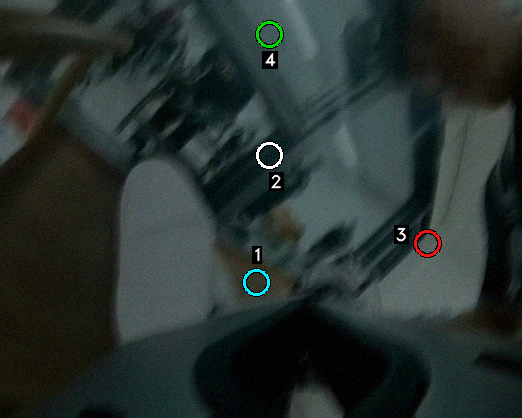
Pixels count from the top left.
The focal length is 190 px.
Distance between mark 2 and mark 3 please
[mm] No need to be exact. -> As the crow flies, mark 2 to mark 3 is 2721 mm.
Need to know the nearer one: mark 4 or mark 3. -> Of mark 4 and mark 3, nearest the camera position is mark 4.
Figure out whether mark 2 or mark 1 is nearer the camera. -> Of mark 1 and mark 2, the lower depth value goes to mark 1.
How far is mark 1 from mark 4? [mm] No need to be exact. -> The distance from mark 1 to mark 4 is 764 mm.
